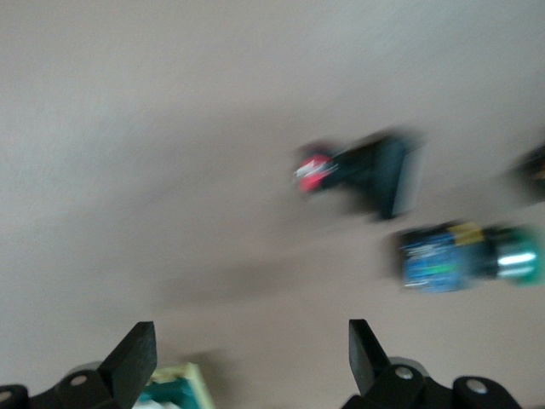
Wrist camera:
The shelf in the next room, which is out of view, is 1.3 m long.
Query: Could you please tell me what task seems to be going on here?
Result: Possibly picking up scattered items
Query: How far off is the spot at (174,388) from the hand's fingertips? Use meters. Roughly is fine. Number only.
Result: 0.14
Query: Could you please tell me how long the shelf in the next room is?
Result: The shelf in the next room is 1.3 m long.
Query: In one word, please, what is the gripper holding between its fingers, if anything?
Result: Nothing
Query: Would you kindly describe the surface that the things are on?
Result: The things are on a plain, smooth, light greyish-beige surface.
